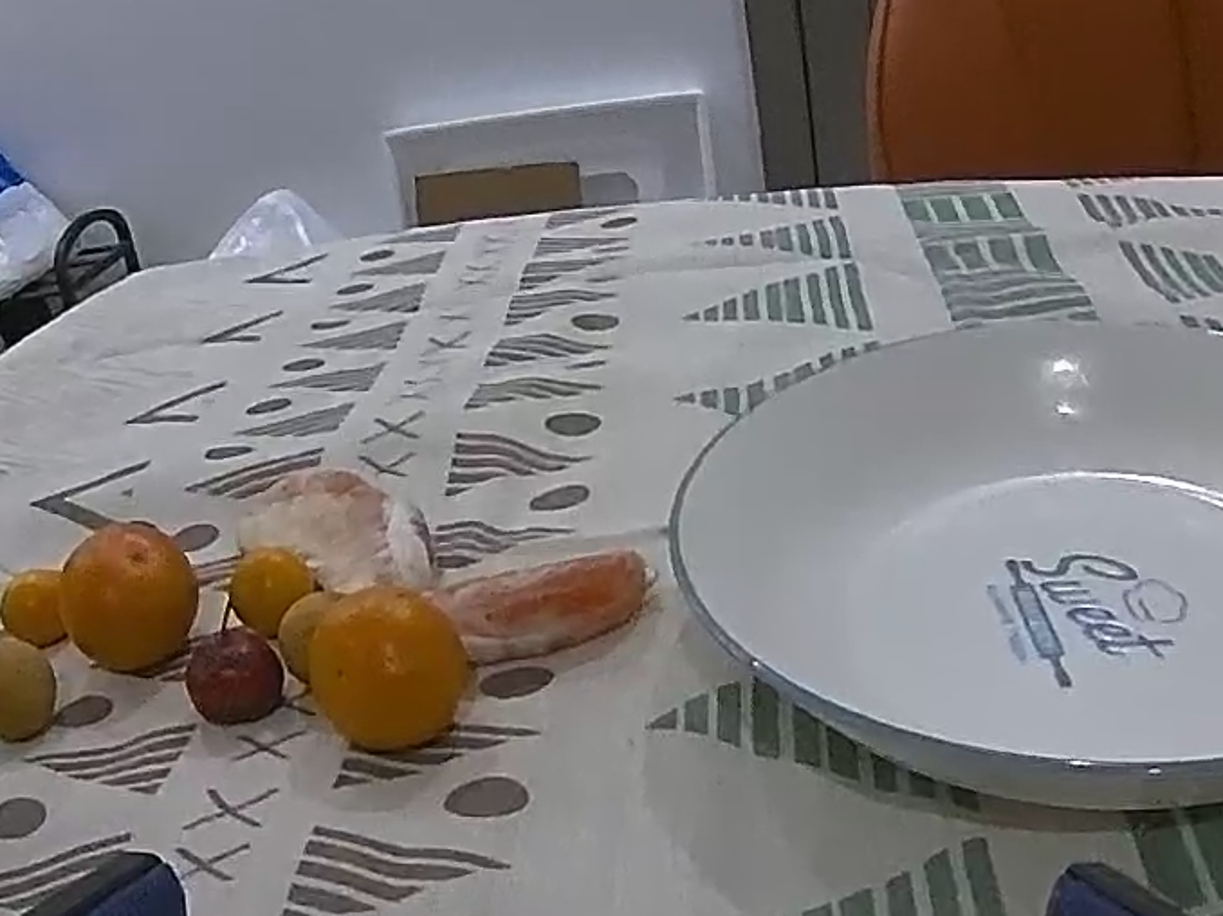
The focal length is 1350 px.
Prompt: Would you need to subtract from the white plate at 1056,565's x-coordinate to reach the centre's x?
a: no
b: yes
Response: b

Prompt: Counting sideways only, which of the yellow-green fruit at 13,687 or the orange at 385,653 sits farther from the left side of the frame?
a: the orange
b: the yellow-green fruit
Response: a

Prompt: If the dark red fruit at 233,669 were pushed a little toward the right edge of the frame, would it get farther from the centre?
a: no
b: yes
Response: a

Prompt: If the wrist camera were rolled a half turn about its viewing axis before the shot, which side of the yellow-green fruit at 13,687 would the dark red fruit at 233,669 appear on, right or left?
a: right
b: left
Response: b

